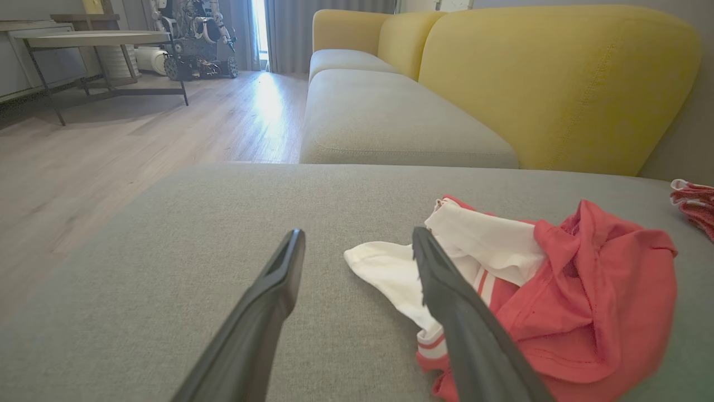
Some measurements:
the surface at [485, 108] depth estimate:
915 millimetres
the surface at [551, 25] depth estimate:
674 millimetres
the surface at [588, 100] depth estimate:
586 millimetres
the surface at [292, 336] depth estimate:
209 millimetres
